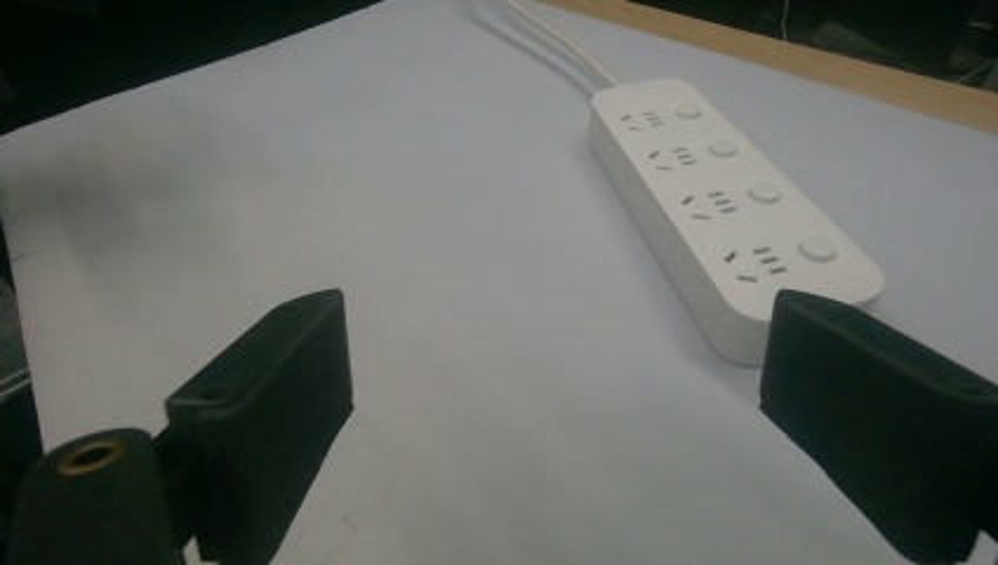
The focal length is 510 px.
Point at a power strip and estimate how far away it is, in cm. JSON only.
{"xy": [742, 238], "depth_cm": 22.8}
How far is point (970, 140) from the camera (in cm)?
31.7
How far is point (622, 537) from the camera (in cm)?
17.9
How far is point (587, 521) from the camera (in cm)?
18.4
